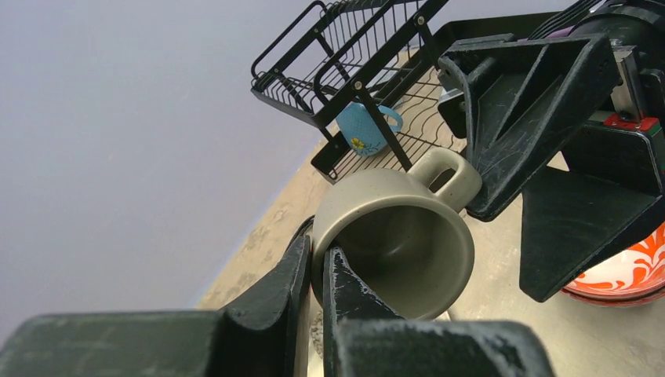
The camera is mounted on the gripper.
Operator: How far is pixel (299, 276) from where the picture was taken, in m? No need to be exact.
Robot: 0.10
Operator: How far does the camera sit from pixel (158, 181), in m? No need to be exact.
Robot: 0.65
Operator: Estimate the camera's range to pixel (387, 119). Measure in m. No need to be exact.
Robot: 0.68
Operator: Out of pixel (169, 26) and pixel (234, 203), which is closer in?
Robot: pixel (169, 26)
